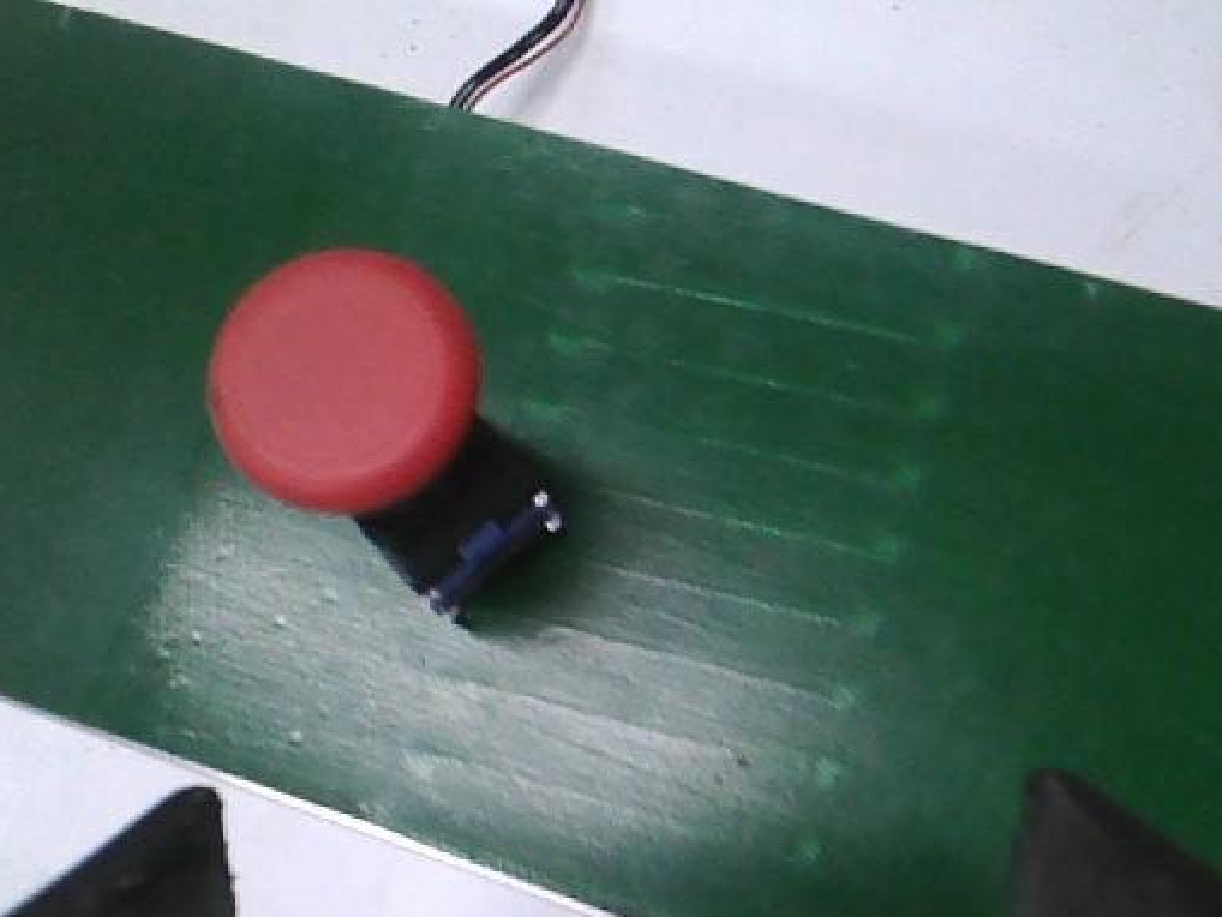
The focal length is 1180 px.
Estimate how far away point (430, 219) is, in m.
0.249
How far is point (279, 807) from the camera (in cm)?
29.2
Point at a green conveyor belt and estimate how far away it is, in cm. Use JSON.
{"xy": [944, 517], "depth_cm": 22.7}
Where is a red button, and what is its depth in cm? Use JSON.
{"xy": [346, 373], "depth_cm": 16.3}
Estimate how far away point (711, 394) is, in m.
0.236
